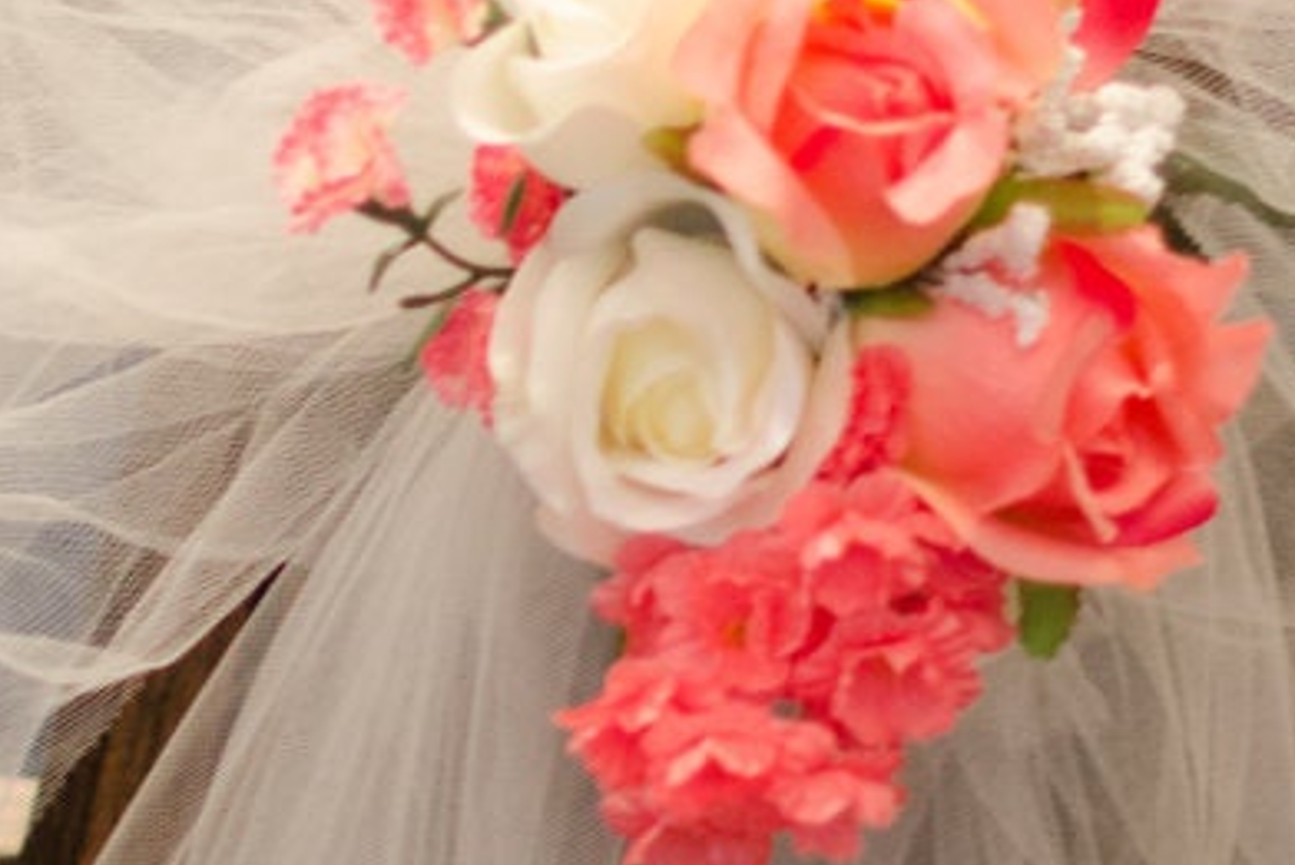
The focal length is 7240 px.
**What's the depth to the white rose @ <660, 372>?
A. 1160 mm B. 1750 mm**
A.

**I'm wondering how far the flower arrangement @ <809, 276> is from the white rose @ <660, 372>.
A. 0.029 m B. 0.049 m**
A.

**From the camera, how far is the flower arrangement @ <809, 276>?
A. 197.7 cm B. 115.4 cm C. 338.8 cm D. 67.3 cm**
B.

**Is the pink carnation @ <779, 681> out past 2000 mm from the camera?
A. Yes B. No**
B.

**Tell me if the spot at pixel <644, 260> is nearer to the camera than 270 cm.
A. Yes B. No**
A.

